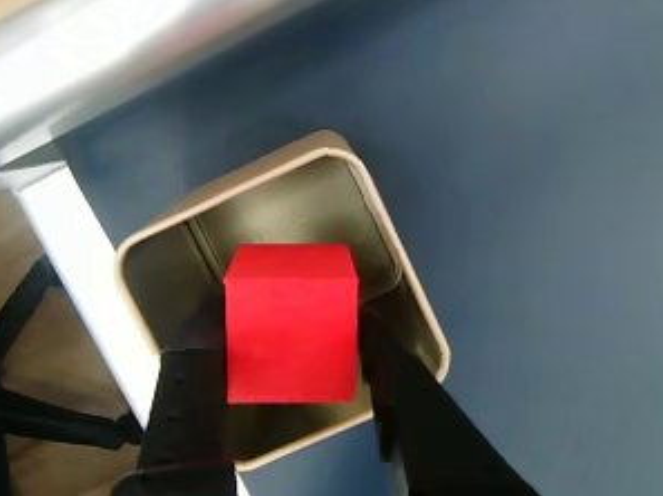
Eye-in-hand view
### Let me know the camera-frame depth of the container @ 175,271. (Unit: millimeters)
Close to 177 millimeters.

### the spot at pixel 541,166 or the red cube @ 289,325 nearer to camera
Pretty sure it's the red cube @ 289,325.

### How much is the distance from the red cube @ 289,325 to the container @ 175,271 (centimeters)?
I get 5.6 centimeters.

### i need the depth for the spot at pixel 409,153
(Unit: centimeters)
Roughly 20.9 centimeters from the viewpoint.

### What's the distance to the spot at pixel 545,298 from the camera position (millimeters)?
224 millimeters.

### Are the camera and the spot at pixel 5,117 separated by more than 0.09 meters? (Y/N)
Y

